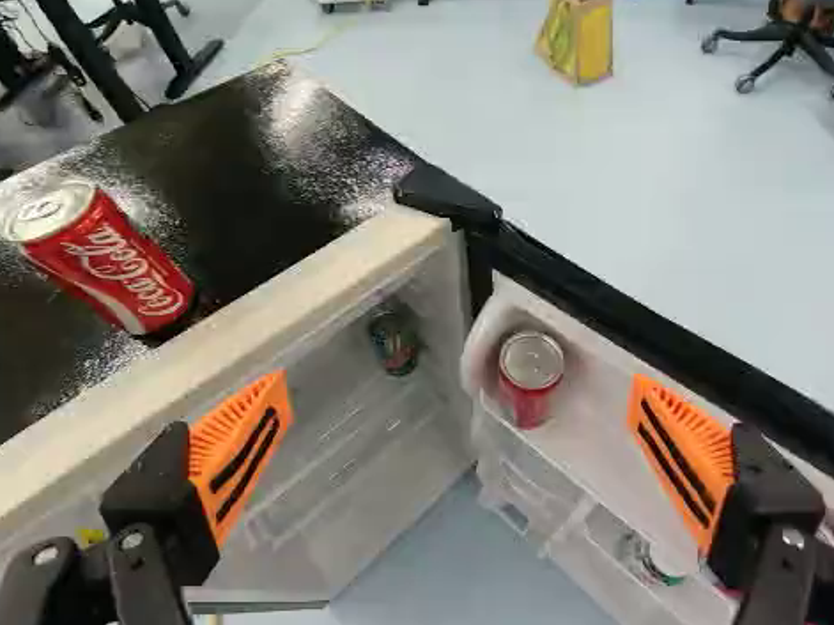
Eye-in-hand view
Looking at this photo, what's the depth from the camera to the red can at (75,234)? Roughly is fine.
239mm
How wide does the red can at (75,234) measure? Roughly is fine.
55mm
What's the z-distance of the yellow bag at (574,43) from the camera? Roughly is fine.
1870mm
